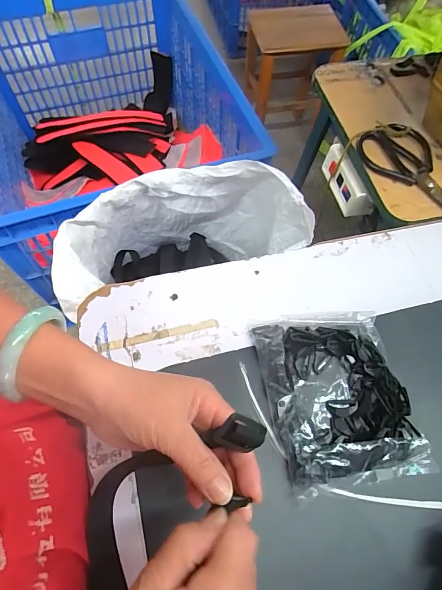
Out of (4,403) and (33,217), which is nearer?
(4,403)

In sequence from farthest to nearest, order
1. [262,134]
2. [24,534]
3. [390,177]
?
1. [262,134]
2. [390,177]
3. [24,534]

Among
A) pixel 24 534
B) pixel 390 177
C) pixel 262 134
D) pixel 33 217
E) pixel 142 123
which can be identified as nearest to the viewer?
pixel 24 534

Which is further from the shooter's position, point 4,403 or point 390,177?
point 390,177

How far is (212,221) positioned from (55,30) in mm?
840

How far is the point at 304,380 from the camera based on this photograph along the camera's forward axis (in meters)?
0.39

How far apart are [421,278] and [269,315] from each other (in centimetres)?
20.0

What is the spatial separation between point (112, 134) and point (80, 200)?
0.58 meters

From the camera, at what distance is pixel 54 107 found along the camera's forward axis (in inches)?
48.86

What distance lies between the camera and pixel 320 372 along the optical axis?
0.40 meters

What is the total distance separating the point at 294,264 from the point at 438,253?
190 mm

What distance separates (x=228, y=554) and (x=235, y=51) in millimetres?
2088

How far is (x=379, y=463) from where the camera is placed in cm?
34.5

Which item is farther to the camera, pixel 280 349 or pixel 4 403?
pixel 280 349

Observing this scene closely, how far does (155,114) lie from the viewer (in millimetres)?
1243

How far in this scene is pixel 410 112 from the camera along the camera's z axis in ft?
1.93

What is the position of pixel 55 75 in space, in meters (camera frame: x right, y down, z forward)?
(-0.527, -0.699, 1.176)

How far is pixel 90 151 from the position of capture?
1150 millimetres

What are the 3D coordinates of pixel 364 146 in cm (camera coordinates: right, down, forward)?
(21.3, -21.9, 54.4)

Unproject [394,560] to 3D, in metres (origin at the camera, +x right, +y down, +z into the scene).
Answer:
(0.153, 0.233, 0.324)

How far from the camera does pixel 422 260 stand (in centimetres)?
46.9

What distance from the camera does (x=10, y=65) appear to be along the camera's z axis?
43.49 inches

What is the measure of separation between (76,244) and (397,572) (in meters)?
0.55
